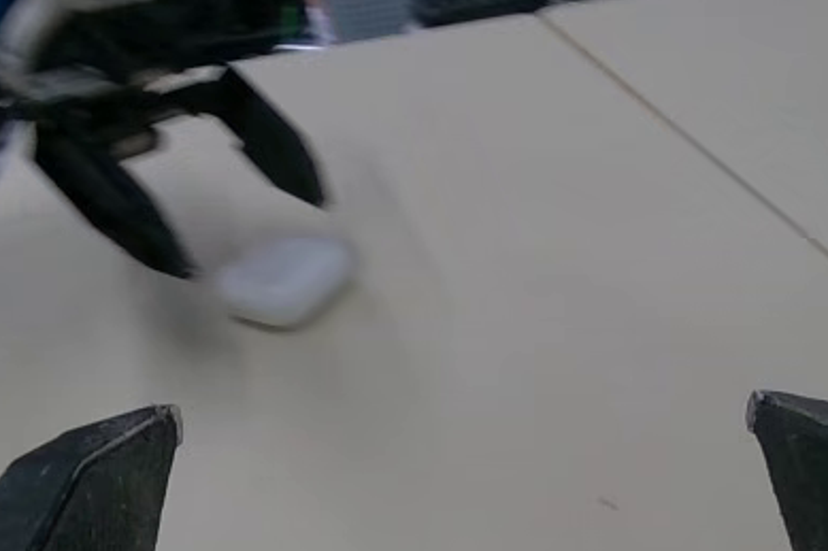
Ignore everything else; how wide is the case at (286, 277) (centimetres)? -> 6.1 centimetres
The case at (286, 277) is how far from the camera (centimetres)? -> 35.7 centimetres
